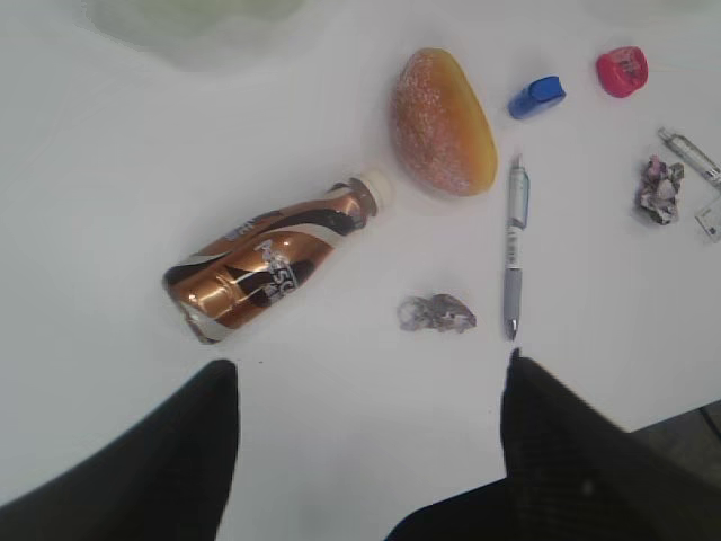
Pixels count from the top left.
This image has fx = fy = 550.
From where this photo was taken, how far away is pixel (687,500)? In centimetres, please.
around 6.9 cm
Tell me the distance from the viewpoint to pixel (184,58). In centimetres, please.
around 42.4 cm
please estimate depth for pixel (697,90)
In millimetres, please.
around 501 mm
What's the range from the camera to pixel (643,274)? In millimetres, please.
around 464 mm
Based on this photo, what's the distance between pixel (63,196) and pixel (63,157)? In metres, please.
around 0.029 m
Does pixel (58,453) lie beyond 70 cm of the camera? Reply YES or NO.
NO
